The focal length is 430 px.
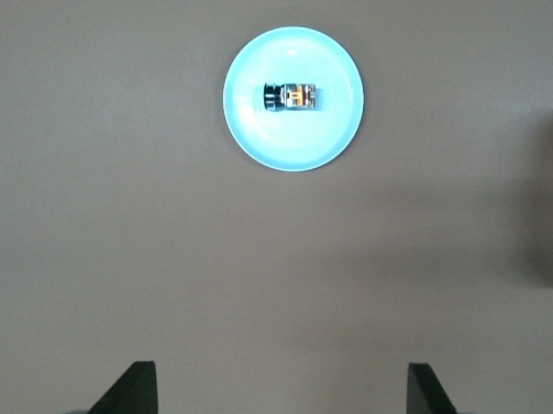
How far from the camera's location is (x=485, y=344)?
0.613 metres

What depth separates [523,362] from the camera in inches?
24.11

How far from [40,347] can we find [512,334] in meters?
0.722

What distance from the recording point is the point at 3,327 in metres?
0.669

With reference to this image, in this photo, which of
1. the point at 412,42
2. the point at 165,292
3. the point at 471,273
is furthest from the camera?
the point at 165,292

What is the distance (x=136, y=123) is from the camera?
60.8cm

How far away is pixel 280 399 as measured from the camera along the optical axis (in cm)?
65.2

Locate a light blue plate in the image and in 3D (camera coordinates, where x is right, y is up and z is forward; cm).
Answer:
(328, 138), at (7.1, 9.3, 58.3)

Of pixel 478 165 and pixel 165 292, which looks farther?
pixel 165 292

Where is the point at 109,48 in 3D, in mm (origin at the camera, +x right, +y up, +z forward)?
(-223, 212, 597)

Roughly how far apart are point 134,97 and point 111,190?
0.135 m

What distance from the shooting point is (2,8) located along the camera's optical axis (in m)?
0.601

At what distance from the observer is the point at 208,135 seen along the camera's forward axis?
603mm

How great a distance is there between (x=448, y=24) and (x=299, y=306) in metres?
0.441

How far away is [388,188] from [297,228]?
141 millimetres

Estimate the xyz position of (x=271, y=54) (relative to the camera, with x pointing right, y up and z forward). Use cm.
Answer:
(-0.6, 20.1, 57.3)

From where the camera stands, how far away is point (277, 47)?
1.871ft

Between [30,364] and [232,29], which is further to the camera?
[30,364]

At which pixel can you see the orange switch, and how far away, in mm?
(291, 96), 550 mm
